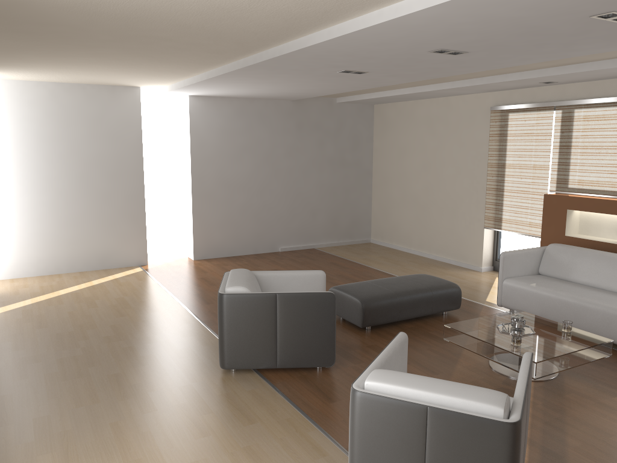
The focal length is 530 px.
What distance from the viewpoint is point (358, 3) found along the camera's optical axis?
10.2ft

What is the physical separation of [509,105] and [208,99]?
4316mm

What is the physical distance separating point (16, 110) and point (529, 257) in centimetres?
656

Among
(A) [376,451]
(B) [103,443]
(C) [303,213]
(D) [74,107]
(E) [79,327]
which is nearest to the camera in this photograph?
(A) [376,451]

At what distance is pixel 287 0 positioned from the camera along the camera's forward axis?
3061 millimetres

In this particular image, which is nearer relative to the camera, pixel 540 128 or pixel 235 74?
pixel 235 74

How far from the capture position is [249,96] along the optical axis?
8.16m

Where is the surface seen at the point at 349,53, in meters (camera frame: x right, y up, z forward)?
(0.33, 1.43, 4.31)

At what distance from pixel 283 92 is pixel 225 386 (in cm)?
469

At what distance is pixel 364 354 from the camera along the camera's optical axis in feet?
15.1

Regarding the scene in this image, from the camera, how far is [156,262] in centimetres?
818

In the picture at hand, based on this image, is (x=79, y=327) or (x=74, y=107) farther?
(x=74, y=107)

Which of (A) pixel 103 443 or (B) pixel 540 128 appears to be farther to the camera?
(B) pixel 540 128

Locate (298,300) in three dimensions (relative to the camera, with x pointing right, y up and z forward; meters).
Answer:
(-0.08, -0.53, 4.11)

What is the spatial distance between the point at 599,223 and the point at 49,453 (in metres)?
5.98

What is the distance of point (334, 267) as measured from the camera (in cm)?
791

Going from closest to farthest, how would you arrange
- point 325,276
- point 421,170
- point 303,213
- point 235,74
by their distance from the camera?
point 325,276 < point 235,74 < point 421,170 < point 303,213

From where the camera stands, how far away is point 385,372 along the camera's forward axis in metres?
2.56

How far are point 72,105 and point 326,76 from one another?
368cm

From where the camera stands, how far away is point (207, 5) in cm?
316

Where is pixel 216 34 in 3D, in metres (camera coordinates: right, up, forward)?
(-0.69, 1.47, 3.98)

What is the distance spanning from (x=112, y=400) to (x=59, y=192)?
14.5 ft

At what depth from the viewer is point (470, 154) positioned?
7.69 meters
